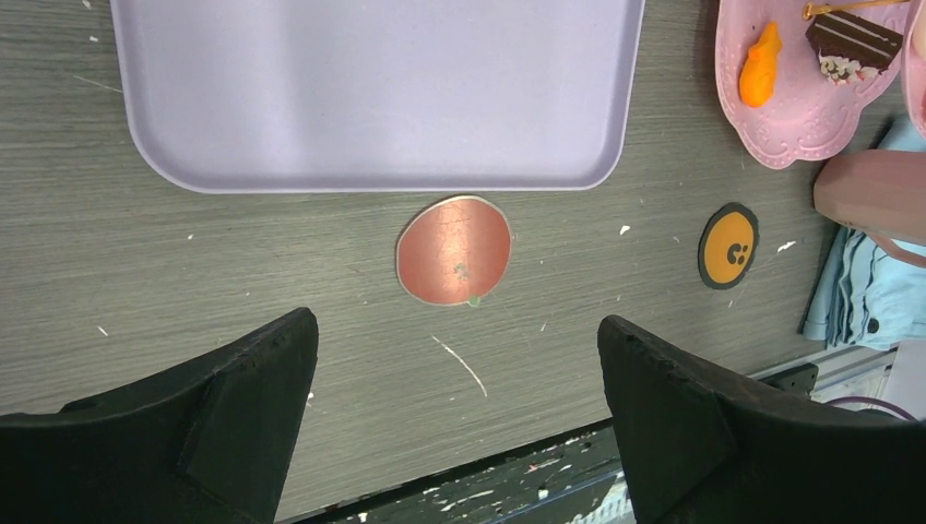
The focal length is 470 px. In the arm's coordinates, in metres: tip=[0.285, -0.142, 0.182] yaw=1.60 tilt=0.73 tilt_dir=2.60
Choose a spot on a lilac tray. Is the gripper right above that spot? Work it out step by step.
Lilac tray: at (297, 95)
Where the gripper would land: (342, 228)
Error right in the picture: about -0.021 m
Error up in the picture: about 0.078 m
Picture right, in the arm's axes = (cos(yaw), sin(yaw)) = (cos(1.60), sin(1.60)) = (-0.029, 1.000)
Picture up, in the arm's axes = (-sin(yaw), cos(yaw)) = (-1.000, -0.029)
Move = error right * picture right + error up * picture up = -0.021 * (-0.029, 1.000) + 0.078 * (-1.000, -0.029) = (-0.077, -0.023) m
New position = tip + move = (0.285, -0.142) + (-0.077, -0.023) = (0.208, -0.165) m
Length of the move = sqrt((-0.077)^2 + (-0.023)^2) = 0.080 m
Lined up (within 0.02 m)? 0.080 >= 0.02, so no
